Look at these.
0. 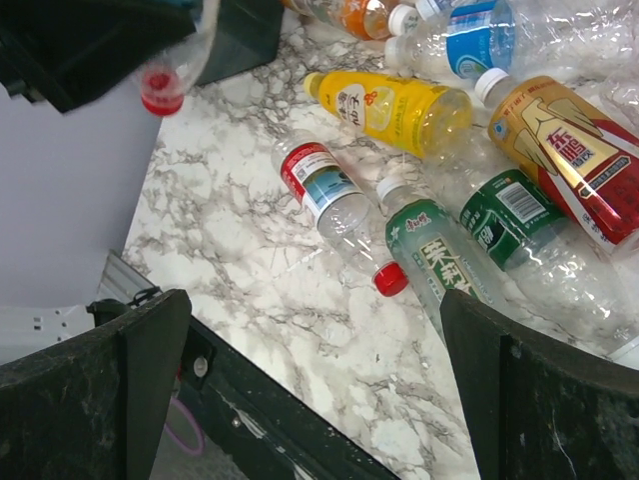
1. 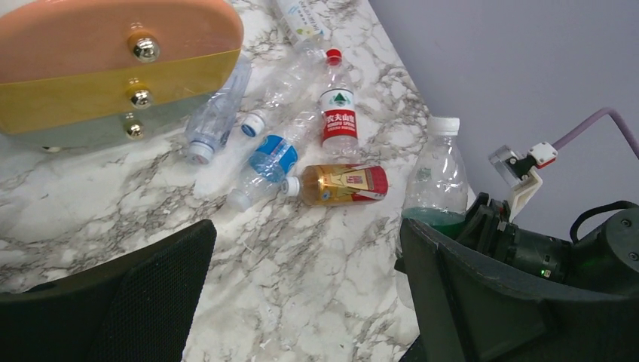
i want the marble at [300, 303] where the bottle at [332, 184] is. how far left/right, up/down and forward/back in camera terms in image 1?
right 1.9 in, up 7.0 in, forward 0.5 in
